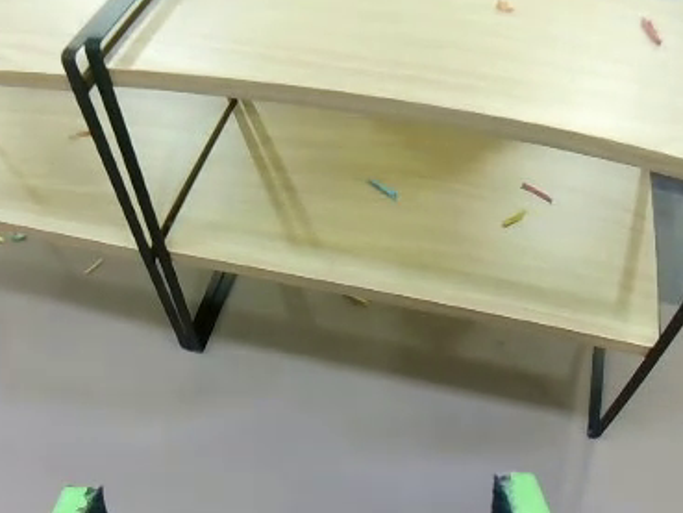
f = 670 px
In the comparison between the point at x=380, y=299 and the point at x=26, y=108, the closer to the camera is the point at x=380, y=299.
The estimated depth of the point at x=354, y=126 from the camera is 61 cm.
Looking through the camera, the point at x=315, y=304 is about 68 cm away.
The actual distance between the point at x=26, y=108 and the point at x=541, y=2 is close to 52 cm.
